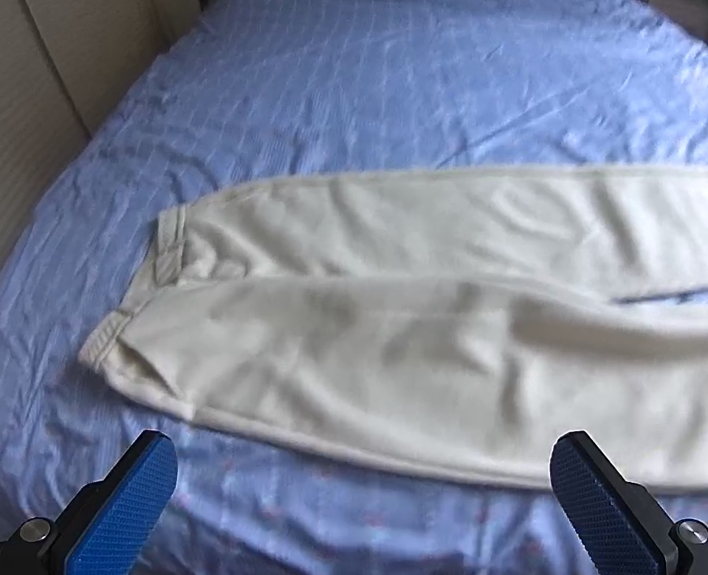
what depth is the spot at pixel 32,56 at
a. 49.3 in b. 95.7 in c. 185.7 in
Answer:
a. 49.3 in
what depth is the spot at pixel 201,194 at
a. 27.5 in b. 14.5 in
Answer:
a. 27.5 in
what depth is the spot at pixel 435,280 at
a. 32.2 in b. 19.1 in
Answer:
b. 19.1 in
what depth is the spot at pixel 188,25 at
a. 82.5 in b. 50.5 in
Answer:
a. 82.5 in
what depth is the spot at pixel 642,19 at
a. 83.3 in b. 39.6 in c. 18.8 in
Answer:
b. 39.6 in
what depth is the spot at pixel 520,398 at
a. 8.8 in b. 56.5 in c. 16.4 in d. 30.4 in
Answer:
c. 16.4 in
